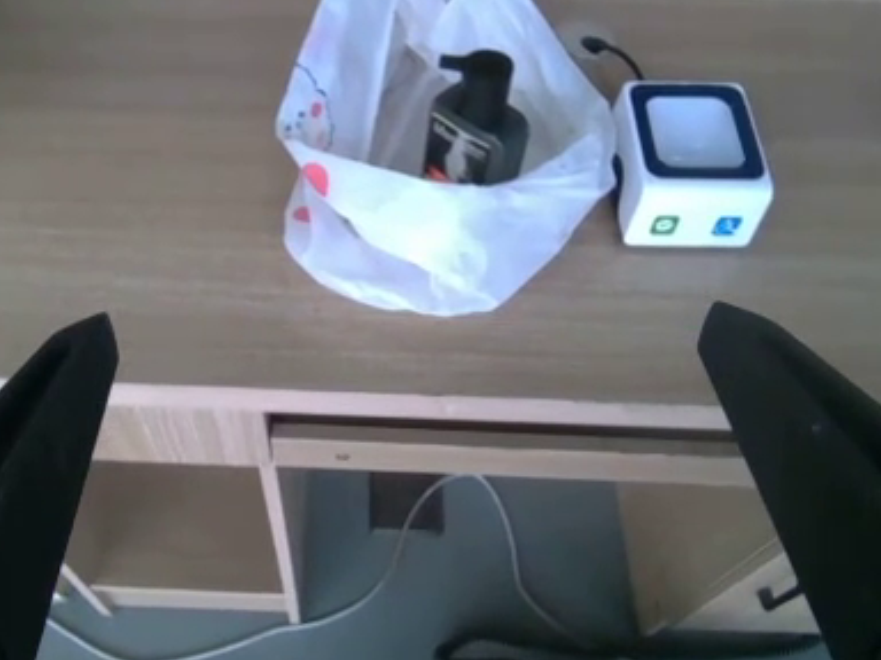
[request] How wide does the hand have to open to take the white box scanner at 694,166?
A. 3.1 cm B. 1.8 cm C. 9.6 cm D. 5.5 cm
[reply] C
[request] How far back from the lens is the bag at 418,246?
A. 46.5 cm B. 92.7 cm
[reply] A
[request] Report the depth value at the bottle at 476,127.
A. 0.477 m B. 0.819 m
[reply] A
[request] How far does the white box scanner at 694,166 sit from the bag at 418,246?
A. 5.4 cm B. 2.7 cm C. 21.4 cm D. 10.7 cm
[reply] C
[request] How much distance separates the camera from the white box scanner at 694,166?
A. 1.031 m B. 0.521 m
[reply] B
